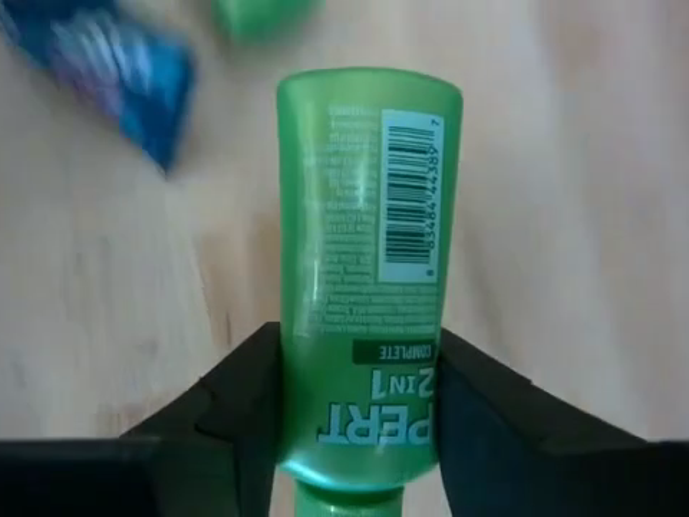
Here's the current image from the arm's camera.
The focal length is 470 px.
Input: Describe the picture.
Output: A gripper holds an upside-down green Pert 2in1 bottle above a light wooden surface, with a shiny blue packet and another green object blurred in the background.
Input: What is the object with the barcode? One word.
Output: Bottle
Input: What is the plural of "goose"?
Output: Geese
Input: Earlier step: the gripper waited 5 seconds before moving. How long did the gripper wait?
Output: 5 seconds
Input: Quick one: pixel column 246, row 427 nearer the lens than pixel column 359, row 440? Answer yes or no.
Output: yes
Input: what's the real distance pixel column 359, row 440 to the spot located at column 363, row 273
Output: 3.1 centimeters
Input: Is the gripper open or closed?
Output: The gripper is closed around an object.
